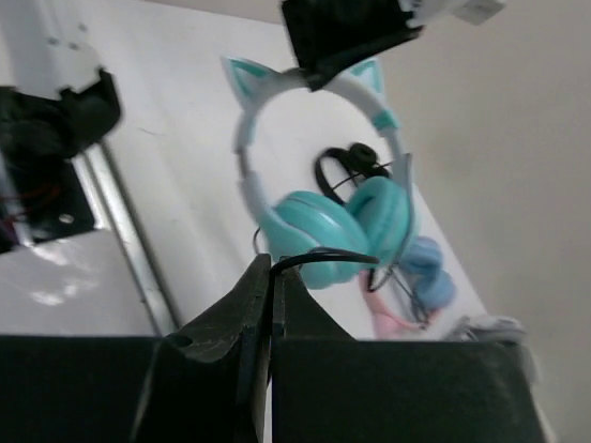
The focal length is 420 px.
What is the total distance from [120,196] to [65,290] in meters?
0.142

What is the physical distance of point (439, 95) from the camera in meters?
0.934

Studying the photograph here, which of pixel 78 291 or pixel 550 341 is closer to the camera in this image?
pixel 78 291

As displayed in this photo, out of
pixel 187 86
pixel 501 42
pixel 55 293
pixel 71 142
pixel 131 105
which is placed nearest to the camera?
pixel 71 142

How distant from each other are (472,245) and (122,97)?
78.3 centimetres

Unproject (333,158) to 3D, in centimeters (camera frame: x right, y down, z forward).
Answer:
(7.7, -12.7, 85.3)

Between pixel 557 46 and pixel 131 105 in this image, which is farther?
pixel 557 46

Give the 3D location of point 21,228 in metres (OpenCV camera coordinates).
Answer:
(-0.291, 0.007, 0.440)

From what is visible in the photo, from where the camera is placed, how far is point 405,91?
986mm

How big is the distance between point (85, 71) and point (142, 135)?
218 millimetres

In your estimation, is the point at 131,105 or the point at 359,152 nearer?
the point at 131,105

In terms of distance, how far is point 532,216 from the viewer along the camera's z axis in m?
0.861

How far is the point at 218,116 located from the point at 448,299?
52.0 centimetres

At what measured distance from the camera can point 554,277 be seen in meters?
0.860

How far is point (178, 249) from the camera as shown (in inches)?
21.63

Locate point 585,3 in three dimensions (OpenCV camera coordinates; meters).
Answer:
(0.511, -0.384, 0.728)

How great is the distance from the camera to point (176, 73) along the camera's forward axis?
0.682 m

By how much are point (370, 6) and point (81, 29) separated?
0.830 ft

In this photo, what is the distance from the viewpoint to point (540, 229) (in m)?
0.857

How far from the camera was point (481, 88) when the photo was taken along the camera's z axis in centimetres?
87.3

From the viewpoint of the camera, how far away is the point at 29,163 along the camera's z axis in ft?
1.481

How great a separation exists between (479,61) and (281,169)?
0.489 m

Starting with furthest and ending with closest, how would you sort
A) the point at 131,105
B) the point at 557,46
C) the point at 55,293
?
1. the point at 557,46
2. the point at 131,105
3. the point at 55,293
